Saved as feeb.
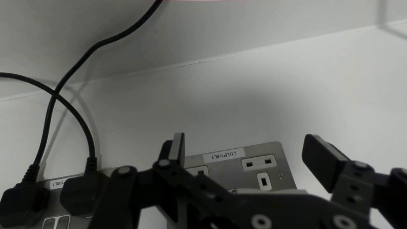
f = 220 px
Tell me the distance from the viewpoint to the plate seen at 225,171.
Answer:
259 mm.
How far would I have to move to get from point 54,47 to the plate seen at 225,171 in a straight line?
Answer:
292 mm.
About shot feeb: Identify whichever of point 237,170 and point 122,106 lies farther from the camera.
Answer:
Point 122,106.
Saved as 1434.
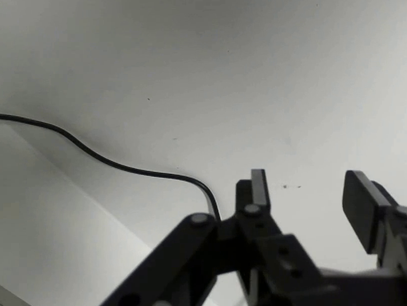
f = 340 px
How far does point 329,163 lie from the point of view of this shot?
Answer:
414 mm.
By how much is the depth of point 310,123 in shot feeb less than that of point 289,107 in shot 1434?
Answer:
111 mm.
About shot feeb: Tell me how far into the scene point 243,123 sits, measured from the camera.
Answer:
290 mm.
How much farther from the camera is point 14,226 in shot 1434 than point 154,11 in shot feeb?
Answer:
171 mm.
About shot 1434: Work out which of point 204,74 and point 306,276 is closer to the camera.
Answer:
Point 306,276.
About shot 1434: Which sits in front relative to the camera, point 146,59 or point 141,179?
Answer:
Point 146,59.
